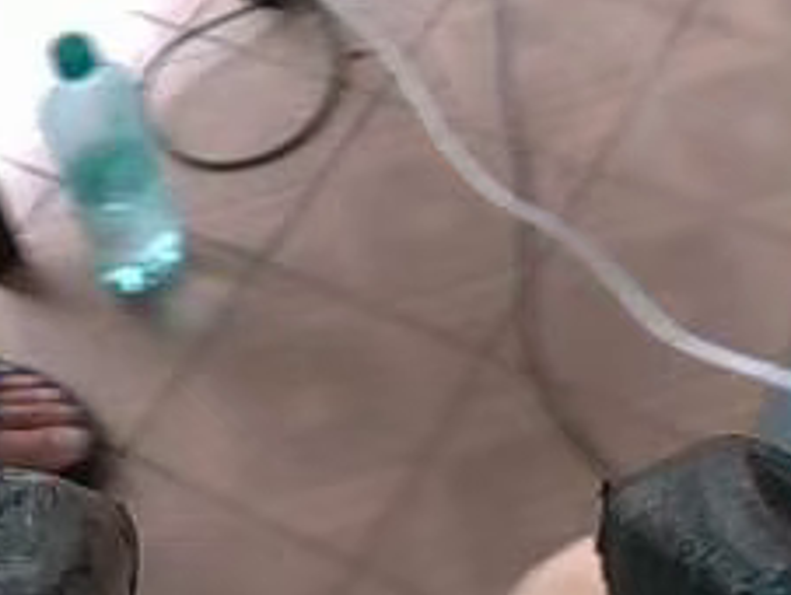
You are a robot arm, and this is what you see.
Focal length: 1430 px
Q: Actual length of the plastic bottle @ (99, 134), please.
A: 19.4 centimetres
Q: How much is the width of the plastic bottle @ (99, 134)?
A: 6.6 centimetres
